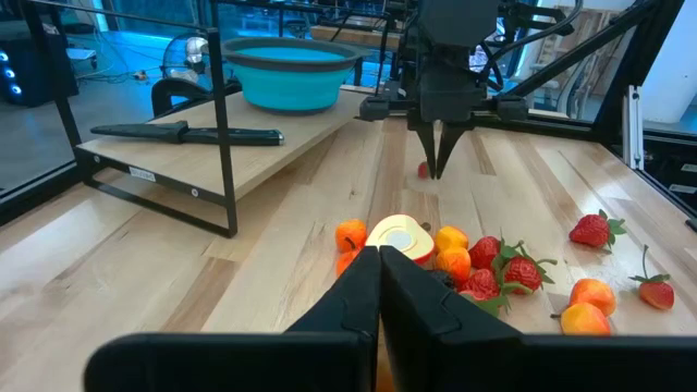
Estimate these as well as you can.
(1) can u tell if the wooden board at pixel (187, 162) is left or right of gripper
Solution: left
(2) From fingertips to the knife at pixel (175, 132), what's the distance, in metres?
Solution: 0.364 m
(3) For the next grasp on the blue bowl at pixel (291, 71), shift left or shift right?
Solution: left
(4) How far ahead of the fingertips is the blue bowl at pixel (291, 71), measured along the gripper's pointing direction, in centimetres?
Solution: 38.1 cm
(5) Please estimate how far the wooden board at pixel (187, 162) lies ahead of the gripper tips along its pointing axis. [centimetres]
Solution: 25.7 cm
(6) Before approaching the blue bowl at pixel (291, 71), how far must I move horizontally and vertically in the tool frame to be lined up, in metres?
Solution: 0.088 m left and 0.056 m up
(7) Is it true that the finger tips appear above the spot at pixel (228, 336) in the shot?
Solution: yes
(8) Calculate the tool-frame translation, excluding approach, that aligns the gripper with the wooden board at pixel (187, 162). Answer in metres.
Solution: 0.180 m left and 0.032 m down
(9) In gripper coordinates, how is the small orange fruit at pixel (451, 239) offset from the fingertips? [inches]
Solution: 3.2 in right, 3.4 in down and 7.6 in forward
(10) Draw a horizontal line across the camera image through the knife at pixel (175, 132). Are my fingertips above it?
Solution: no
